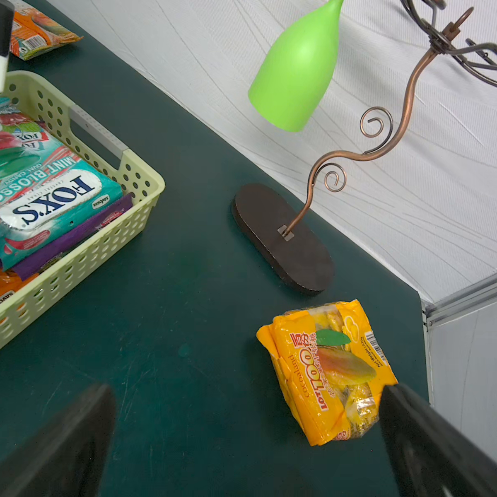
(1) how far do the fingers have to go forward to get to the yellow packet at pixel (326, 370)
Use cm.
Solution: ~18.4 centimetres
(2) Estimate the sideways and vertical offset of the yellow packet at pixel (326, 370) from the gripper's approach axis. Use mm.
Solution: Right by 101 millimetres and down by 202 millimetres
